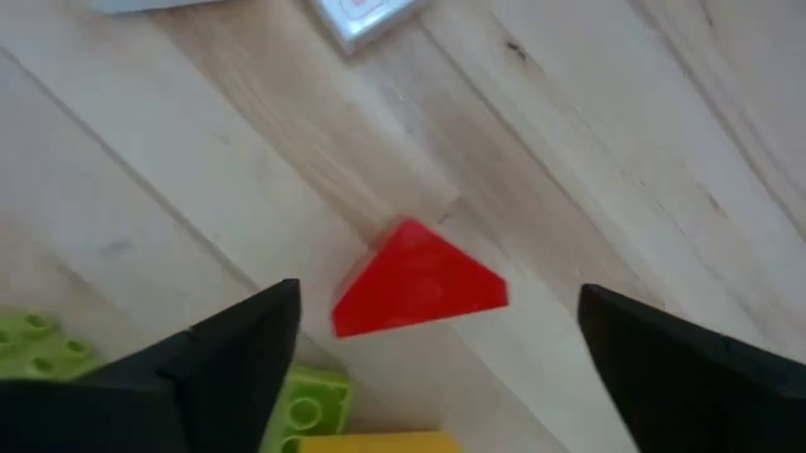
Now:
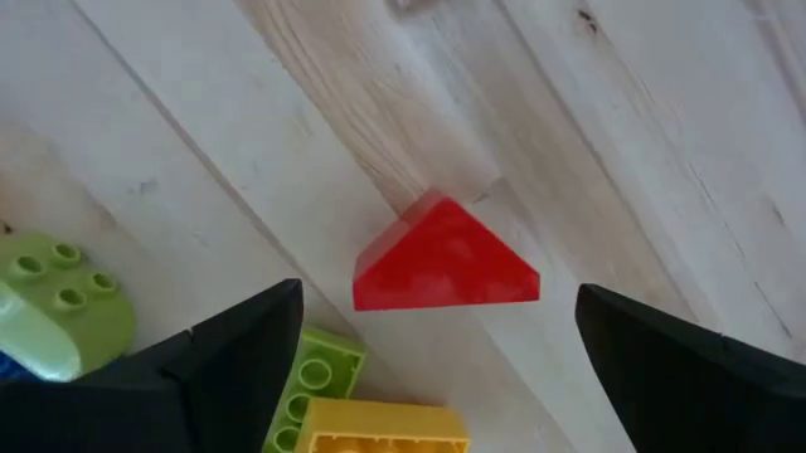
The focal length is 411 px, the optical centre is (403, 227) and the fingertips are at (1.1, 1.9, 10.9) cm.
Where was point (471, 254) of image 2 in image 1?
[440, 270]
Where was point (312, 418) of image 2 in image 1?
out of view
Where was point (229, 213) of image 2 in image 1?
[203, 262]
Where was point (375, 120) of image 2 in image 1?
[336, 158]
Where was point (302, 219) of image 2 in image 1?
[275, 259]
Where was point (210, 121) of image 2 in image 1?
[179, 178]
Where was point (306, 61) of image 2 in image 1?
[267, 114]
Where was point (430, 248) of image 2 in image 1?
[399, 269]
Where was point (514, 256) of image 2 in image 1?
[482, 267]
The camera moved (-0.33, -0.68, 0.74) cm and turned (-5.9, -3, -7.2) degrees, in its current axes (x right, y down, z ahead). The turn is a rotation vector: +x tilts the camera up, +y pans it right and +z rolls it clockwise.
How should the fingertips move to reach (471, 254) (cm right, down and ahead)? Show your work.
In image 1: (440, 270)
Lens distortion: small
Without the rotation = (440, 270) rotated by (5.9, 3, 7.2) degrees = (458, 233)
Shift in y = 233 - 254 = -21 px
Pixels from centre = 233 - 227 = 6 px
Depth = (focal length × move down - pixels from centre × move ahead) / shift = (411 × (-0.68) - 6 × 0.74) / (-21) = (-279.48 - 4.44) / (-21) = -283.92 / (-21) = 13.5 cm
Right of the camera = (x - centre x) × depth / focal length = (471 - 403) × 13.5 / 411 = 2.2 cm
Down from the camera = (y - centre y) × depth / focal length = (254 - 227) × 13.5 / 411 = 0.9 cm
From the fingertips = (right, down, depth) - fingertips = (2.2, 0.9, 13.5) - (1.1, 1.9, 10.9) = (1.1, -1.0, 2.6) cm
Would closing now pinch that exact spot? no
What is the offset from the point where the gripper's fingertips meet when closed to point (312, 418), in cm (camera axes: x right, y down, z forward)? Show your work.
In image 1: out of view, so can't triangulate
Depth by eye ≈ 14.9 cm
Right of the camera = (x - centre x) × depth / focal length = (312 - 403) × 14.9 / 411 = -3.3 cm
Down from the camera = (y - centre y) × depth / focal length = (418 - 227) × 14.9 / 411 = 6.9 cm
From the fingertips = (right, down, depth) - fingertips = (-3.3, 6.9, 14.9) - (1.1, 1.9, 10.9) = (-4.4, 5.0, 4.0) cm
Would closing now pinch that exact spot? no
